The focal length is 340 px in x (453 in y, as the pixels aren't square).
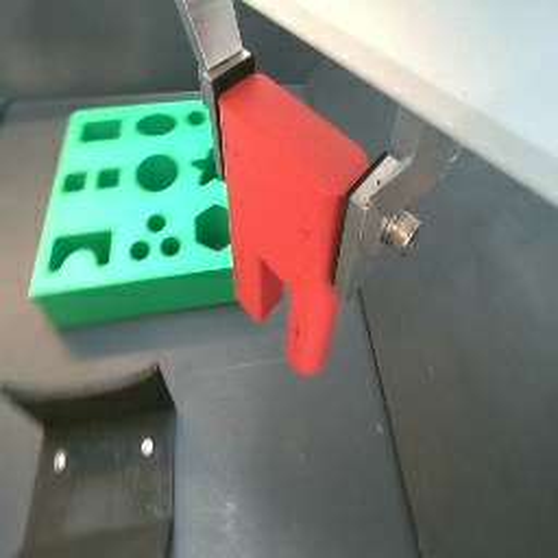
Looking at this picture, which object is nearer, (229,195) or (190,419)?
(229,195)

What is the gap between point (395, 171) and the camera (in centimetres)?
10.3

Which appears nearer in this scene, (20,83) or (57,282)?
(57,282)

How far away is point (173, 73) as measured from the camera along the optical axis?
551 millimetres

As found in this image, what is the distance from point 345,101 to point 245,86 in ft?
1.333

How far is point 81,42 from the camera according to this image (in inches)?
19.94

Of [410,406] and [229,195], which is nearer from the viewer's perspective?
[229,195]

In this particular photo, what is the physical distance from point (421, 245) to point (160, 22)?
0.444m

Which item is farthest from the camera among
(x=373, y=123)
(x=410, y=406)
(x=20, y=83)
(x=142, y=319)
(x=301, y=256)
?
(x=20, y=83)

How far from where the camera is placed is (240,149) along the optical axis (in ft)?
0.436

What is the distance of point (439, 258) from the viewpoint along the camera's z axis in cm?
33.1

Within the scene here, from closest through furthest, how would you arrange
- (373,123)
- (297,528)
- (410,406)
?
1. (297,528)
2. (410,406)
3. (373,123)

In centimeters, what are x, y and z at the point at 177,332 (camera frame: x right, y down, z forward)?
(-10.4, 4.4, 37.1)

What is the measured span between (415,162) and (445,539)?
26.9cm

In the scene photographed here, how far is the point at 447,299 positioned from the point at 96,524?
1.120ft

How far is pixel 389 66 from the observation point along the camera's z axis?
0.238ft

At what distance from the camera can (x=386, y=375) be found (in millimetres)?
342

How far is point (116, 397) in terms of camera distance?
291 mm

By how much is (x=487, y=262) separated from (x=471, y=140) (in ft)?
0.901

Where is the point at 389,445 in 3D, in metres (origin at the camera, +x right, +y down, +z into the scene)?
(0.112, 0.120, 0.325)

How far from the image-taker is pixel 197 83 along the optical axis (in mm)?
566

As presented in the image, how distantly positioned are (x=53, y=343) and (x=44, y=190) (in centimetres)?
18.9

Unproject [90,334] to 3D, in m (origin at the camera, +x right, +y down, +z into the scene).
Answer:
(-0.197, 0.045, 0.366)
